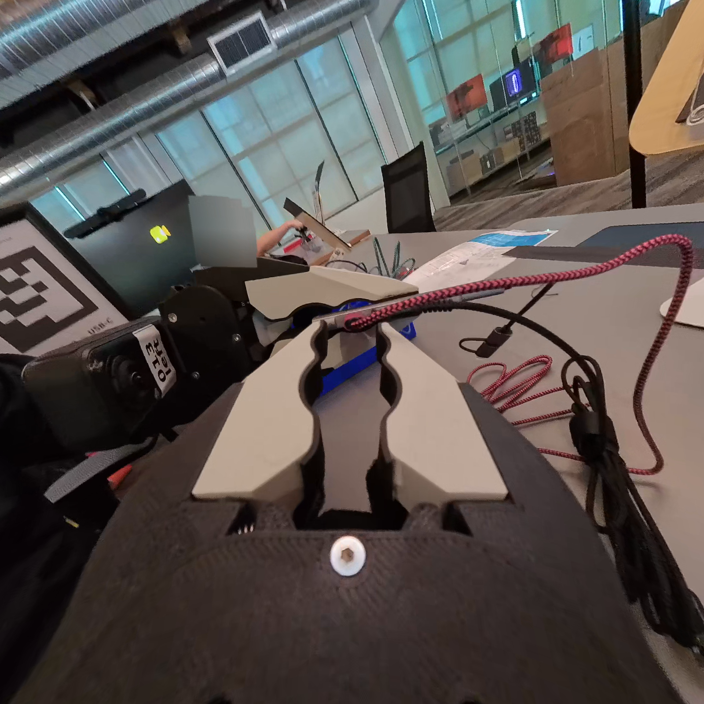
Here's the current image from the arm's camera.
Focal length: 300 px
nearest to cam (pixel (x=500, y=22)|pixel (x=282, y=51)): pixel (x=282, y=51)
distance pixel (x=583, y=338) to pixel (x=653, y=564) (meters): 0.25
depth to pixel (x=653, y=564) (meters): 0.16
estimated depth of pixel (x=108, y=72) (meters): 3.41
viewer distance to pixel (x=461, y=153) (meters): 4.67
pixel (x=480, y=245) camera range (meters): 0.73
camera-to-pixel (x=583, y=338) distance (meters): 0.34
